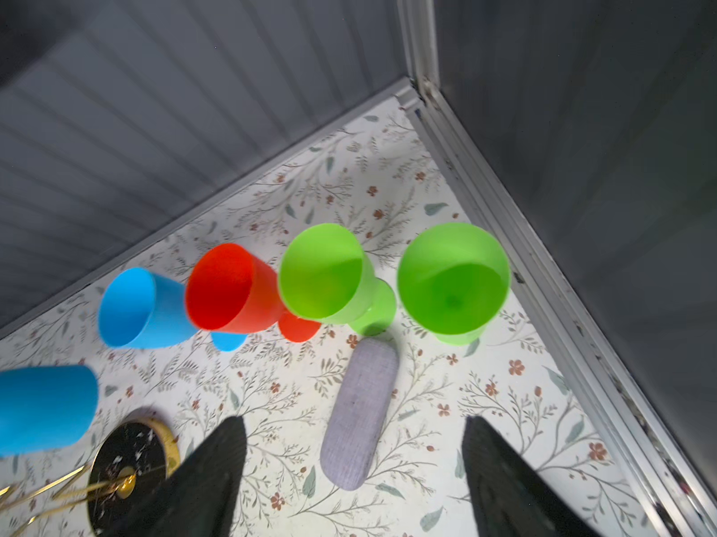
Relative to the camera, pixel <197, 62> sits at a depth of 39 cm.
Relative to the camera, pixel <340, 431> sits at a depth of 35 cm.
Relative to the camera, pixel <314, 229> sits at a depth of 28 cm.
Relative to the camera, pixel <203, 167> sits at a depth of 53 cm.
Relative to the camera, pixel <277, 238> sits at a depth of 49 cm.
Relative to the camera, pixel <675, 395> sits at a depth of 29 cm.
